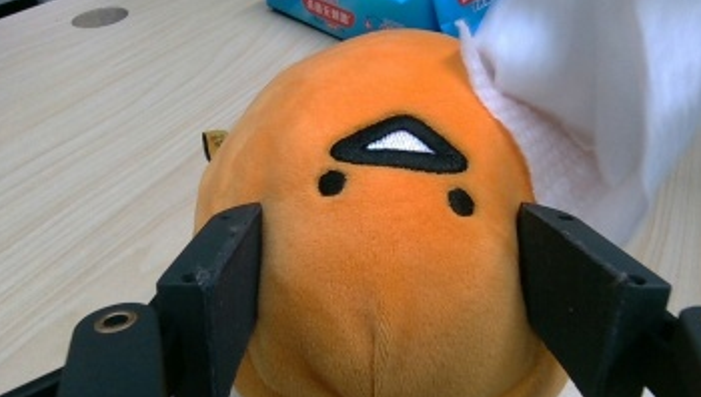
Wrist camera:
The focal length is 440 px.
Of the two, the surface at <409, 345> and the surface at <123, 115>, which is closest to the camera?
Going with the surface at <409, 345>.

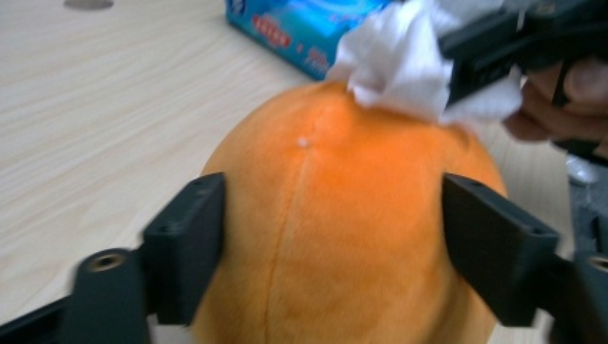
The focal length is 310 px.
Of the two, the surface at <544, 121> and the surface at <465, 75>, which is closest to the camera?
Going with the surface at <465, 75>.

